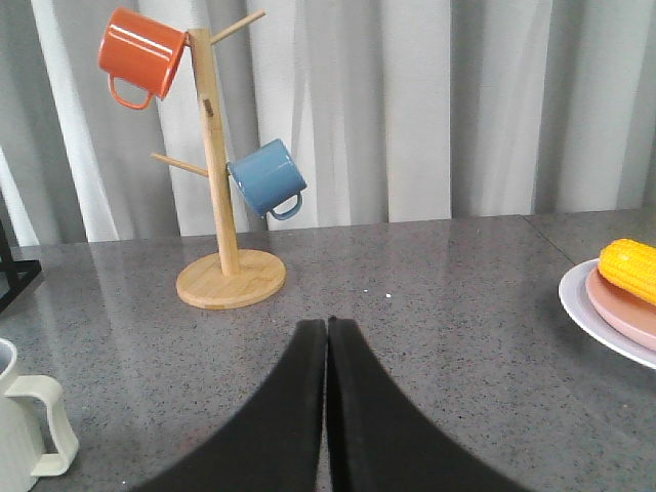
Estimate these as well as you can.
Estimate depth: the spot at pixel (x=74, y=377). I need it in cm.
47.0
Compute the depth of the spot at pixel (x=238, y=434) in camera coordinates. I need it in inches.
2.7
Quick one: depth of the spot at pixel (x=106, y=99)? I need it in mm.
695
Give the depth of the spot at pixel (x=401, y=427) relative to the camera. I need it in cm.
7.1
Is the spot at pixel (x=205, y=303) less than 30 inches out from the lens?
yep
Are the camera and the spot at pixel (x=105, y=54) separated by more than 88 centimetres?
nope
